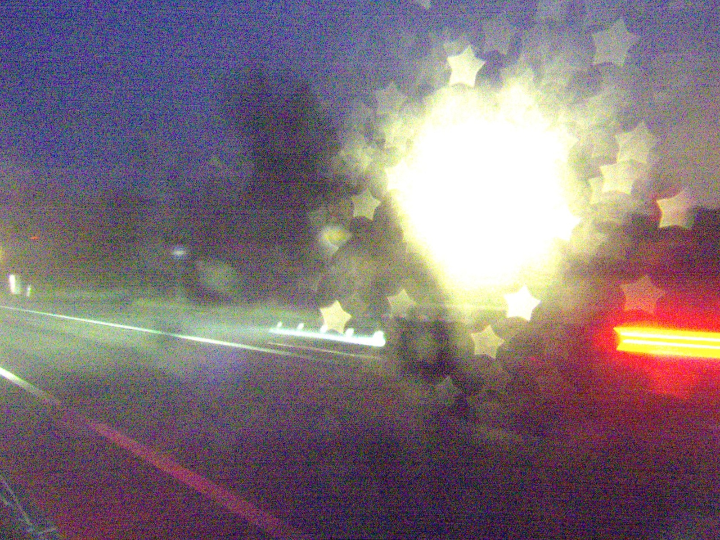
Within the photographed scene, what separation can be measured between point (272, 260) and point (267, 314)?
22.8 m

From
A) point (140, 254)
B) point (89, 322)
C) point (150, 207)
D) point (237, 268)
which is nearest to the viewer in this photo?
point (89, 322)

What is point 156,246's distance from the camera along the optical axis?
41.0 meters

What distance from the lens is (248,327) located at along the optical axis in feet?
46.4

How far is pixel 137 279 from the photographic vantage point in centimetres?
3921

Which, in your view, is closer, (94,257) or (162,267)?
(162,267)

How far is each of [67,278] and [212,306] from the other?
35.9 meters

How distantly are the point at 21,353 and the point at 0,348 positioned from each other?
45.5 inches

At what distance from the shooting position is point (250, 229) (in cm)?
4131

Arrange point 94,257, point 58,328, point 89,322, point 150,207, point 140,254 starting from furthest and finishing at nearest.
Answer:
point 150,207, point 94,257, point 140,254, point 89,322, point 58,328

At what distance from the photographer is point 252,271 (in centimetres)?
3750

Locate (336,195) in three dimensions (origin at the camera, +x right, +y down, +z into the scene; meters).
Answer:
(-2.26, -7.18, 44.19)

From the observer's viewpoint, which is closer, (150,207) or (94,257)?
(94,257)

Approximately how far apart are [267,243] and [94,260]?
19.5 m

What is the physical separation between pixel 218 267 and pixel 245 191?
8138 mm

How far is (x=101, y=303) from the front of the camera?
31.8 metres

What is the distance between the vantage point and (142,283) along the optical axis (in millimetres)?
37568

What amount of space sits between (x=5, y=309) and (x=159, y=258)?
60.8ft

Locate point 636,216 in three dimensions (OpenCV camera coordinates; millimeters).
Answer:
(38834, -7314, 62462)

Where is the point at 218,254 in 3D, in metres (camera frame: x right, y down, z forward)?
(-12.04, -1.28, 38.57)

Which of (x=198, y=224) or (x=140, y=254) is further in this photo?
(x=198, y=224)

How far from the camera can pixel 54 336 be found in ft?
40.3

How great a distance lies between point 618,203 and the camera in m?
61.3
